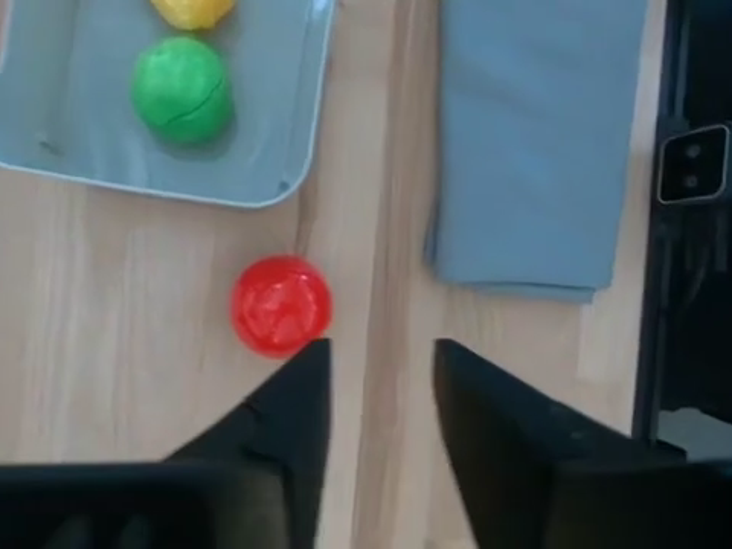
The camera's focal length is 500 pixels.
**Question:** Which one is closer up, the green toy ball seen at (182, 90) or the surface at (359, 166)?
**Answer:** The green toy ball seen at (182, 90)

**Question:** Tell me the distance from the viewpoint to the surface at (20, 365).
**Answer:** Around 0.254 meters

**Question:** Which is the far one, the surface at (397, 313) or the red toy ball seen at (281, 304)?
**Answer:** The surface at (397, 313)

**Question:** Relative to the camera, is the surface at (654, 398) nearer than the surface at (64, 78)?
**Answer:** No

